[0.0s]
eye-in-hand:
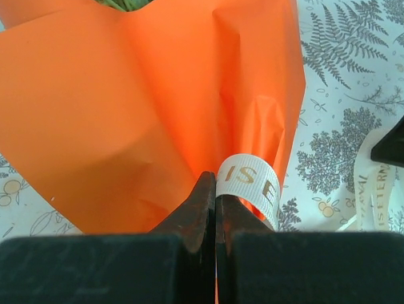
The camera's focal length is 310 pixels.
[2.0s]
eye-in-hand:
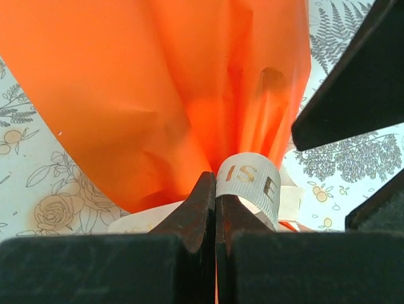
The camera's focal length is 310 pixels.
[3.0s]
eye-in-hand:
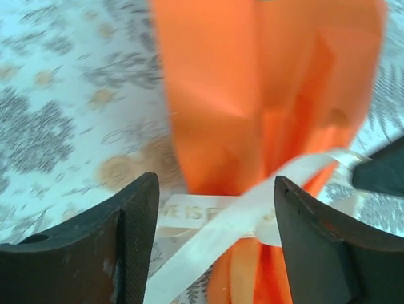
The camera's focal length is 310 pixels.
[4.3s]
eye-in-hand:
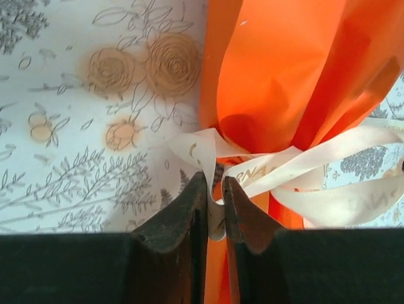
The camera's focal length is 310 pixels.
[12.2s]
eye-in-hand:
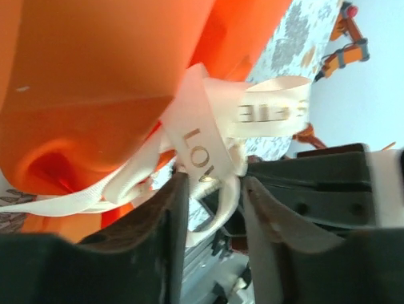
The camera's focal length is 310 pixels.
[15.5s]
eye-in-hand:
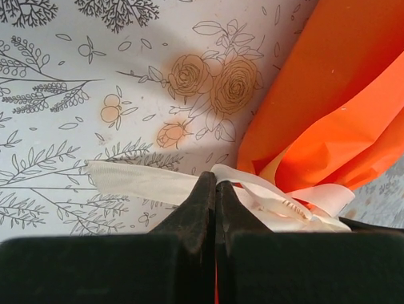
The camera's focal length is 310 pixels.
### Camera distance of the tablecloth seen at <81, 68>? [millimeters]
Approximately 154mm

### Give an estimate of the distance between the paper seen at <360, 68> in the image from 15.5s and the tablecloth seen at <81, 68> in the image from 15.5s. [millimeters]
Approximately 156mm

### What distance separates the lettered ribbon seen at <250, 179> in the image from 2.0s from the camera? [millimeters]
Approximately 124mm

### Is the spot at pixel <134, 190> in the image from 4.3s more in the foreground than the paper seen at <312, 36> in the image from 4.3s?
Nope

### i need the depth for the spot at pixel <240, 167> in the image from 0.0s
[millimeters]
Approximately 124mm

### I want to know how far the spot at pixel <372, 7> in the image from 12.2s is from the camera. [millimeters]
Approximately 699mm

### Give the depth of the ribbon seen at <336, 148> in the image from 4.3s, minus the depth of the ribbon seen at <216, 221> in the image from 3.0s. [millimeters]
-51mm

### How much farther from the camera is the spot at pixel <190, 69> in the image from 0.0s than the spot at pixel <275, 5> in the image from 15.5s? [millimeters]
47mm

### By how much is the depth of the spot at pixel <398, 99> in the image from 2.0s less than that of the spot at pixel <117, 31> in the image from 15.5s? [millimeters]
22mm

